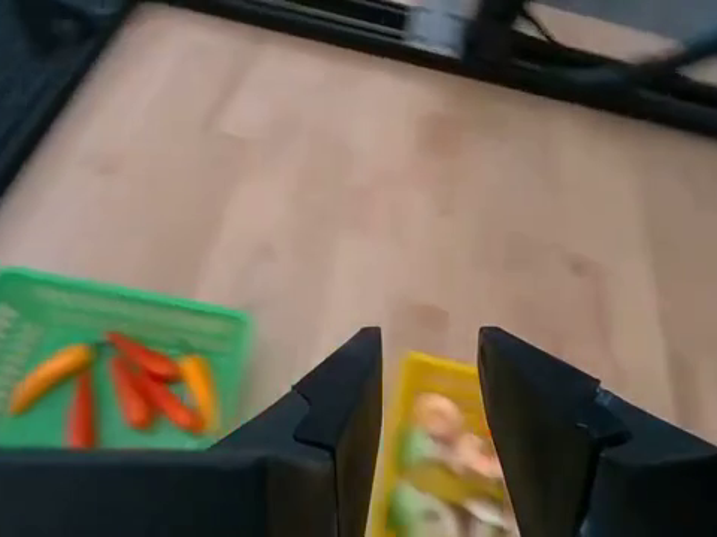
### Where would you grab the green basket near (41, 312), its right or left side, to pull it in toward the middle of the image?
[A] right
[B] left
A

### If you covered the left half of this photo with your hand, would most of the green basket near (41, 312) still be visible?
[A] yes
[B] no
B

